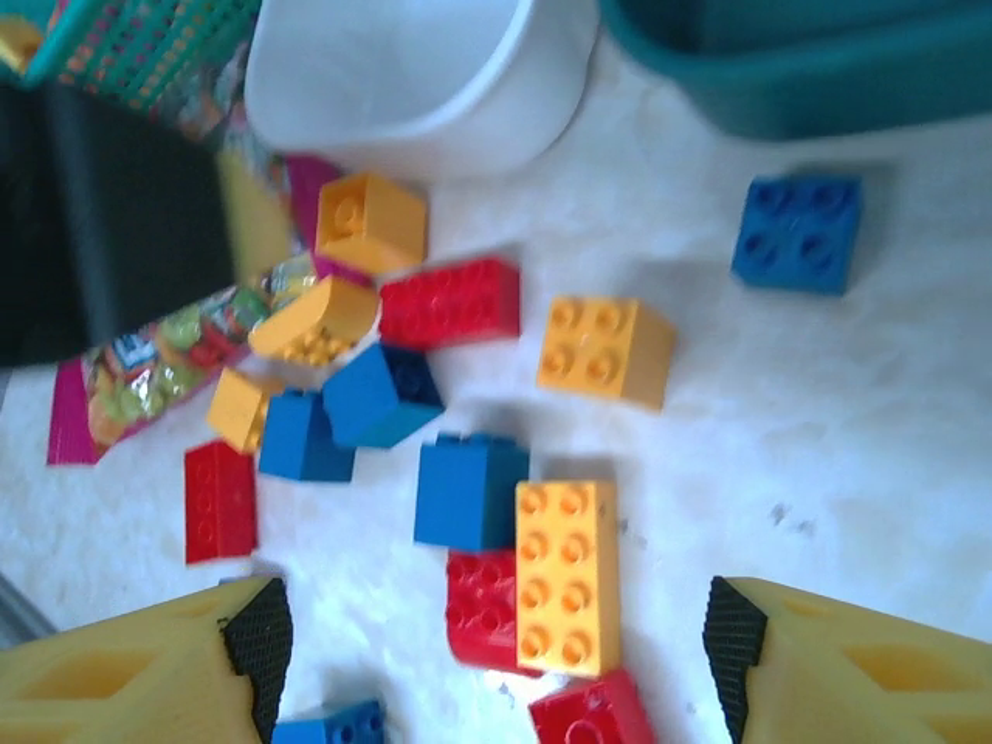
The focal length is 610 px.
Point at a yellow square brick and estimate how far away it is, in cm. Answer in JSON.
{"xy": [369, 220], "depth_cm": 26.3}
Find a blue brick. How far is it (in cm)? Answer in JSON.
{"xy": [800, 220], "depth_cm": 18.4}
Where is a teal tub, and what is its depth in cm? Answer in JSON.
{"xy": [769, 68], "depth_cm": 15.1}
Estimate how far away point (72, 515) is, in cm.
45.5
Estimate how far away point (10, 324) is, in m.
0.130
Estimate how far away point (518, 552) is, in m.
0.219
